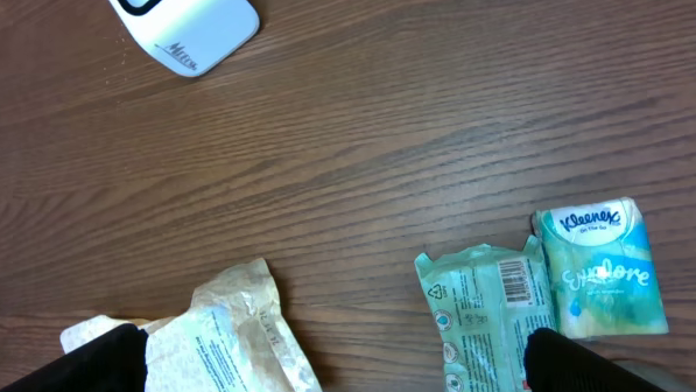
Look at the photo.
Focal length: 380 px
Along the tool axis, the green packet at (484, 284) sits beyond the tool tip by 12.0 centimeters.
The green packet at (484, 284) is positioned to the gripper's right.
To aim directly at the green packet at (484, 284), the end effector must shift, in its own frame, down.
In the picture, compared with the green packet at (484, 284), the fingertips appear lower.
